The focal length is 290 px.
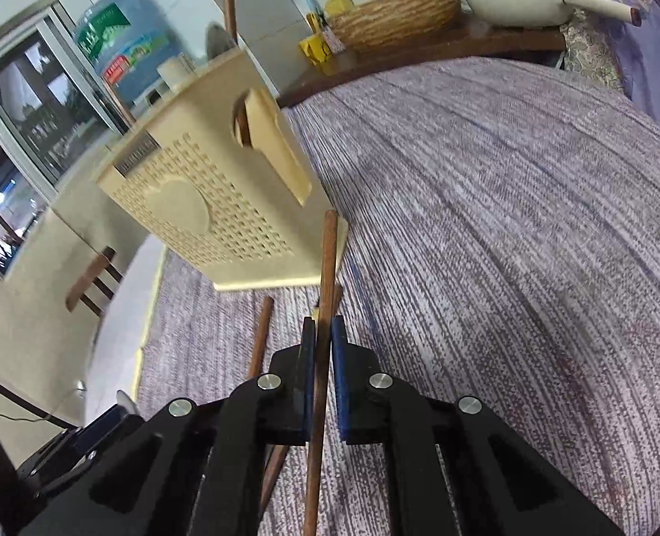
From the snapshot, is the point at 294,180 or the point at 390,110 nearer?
the point at 294,180

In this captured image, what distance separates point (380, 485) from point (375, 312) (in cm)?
10.0

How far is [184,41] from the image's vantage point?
627mm

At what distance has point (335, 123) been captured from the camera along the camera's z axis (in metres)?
0.365

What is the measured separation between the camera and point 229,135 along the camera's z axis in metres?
0.120

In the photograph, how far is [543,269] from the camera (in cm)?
13.0

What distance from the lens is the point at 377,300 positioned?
17.5cm

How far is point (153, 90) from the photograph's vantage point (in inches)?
21.90

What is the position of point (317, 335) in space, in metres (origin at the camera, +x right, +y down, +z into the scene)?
(-0.006, 0.030, 0.127)

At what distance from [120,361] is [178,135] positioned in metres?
0.303

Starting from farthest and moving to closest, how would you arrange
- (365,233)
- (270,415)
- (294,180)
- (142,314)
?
(142,314), (365,233), (294,180), (270,415)

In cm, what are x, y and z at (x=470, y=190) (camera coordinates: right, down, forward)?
(10.3, -5.5, 18.9)

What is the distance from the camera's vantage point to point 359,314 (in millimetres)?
174

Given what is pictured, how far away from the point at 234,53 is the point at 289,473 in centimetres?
22.8

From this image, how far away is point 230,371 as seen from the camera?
19.2 cm

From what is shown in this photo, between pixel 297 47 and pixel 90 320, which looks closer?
pixel 90 320

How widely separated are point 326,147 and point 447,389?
301 millimetres

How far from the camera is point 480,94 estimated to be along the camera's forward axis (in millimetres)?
260

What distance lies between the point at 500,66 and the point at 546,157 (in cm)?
23.9

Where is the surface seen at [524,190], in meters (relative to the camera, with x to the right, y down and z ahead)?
(0.137, -0.052, 0.164)

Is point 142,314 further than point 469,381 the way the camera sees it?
Yes

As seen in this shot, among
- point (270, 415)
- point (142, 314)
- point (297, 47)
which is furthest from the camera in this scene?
point (297, 47)

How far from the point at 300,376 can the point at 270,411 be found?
0.016 metres
